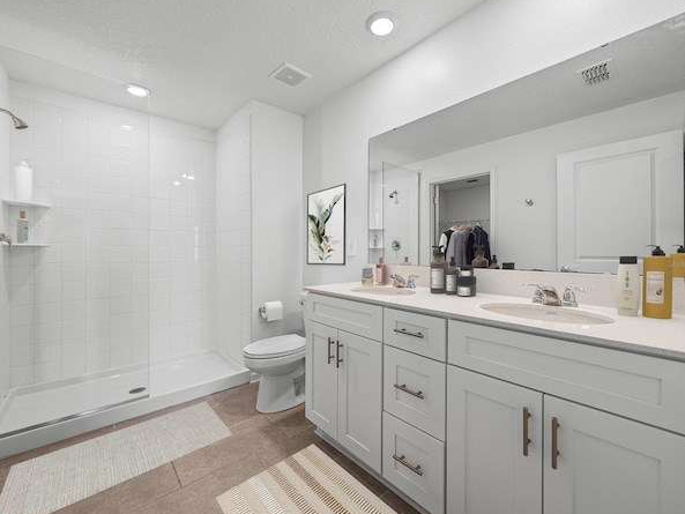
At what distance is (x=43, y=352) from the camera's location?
92.0 inches

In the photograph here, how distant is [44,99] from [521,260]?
354 centimetres

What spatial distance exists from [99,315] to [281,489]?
7.46 feet

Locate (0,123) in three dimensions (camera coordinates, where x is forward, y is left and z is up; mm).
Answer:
(1983, 2251, 880)

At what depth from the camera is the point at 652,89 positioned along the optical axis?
117 cm

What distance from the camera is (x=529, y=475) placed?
90cm

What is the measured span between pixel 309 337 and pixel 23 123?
8.51 ft

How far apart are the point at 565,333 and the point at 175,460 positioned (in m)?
1.95

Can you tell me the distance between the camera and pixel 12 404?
205 cm

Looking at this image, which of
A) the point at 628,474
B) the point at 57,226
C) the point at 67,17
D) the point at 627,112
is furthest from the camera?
the point at 57,226

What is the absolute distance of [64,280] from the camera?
2.44m

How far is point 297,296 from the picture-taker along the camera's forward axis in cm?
290

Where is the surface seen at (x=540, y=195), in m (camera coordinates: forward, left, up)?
(1.42, -0.93, 0.29)

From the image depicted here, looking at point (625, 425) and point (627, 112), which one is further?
point (627, 112)

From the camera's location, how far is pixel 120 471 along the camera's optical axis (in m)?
1.53

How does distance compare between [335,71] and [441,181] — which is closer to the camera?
[441,181]

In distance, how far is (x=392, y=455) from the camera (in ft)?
4.32

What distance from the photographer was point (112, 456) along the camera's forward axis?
164cm

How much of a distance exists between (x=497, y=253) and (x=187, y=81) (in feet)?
8.37

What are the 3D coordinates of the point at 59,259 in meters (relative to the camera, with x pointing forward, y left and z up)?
(2.41, 2.29, -0.02)

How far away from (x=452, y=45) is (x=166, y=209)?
281 centimetres

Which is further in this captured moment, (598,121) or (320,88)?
(320,88)

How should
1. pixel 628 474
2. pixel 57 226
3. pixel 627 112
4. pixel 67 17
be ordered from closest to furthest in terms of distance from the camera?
pixel 628 474
pixel 627 112
pixel 67 17
pixel 57 226
